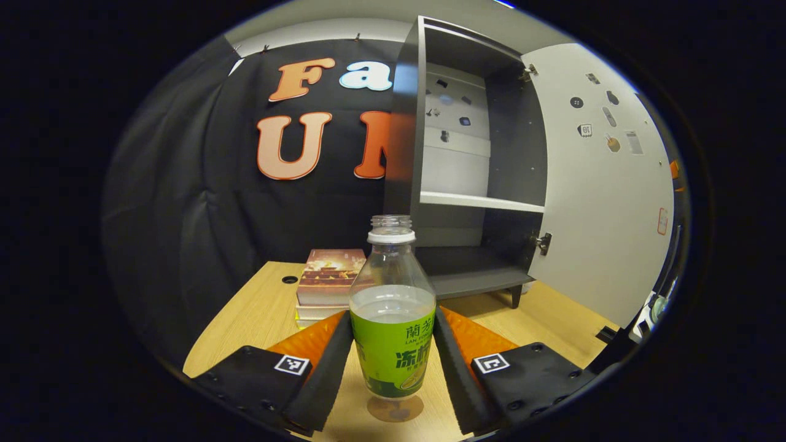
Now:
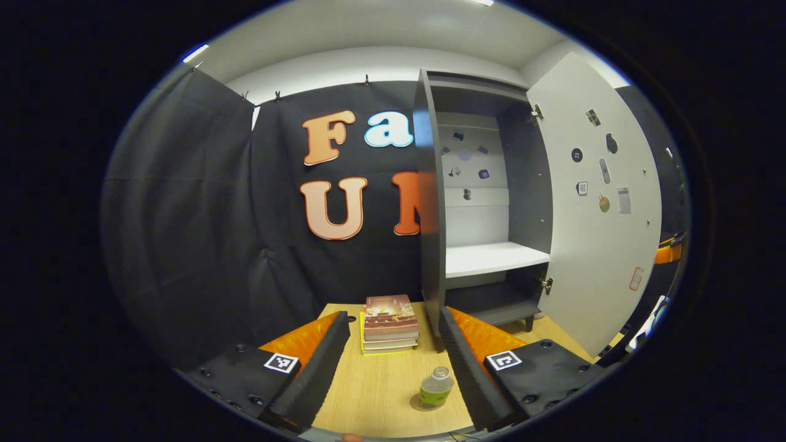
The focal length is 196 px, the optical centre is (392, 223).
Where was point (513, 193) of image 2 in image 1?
[495, 146]
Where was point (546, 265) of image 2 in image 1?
[540, 218]
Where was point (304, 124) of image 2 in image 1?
[281, 68]
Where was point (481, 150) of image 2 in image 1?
[464, 99]
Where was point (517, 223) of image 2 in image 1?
[500, 174]
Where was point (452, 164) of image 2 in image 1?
[432, 105]
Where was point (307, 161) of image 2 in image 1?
[272, 97]
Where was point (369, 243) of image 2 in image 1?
[323, 186]
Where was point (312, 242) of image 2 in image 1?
[258, 185]
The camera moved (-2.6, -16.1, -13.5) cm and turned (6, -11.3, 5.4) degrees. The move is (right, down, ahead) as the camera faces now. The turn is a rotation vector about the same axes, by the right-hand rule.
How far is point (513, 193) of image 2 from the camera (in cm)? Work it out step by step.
Match in image 1: (495, 146)
Lens distortion: too large to triangulate
Estimated depth ≈ 66.2 cm
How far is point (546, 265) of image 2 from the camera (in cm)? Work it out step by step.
Match in image 1: (540, 218)
Lens distortion: too large to triangulate
Estimated depth ≈ 45.4 cm
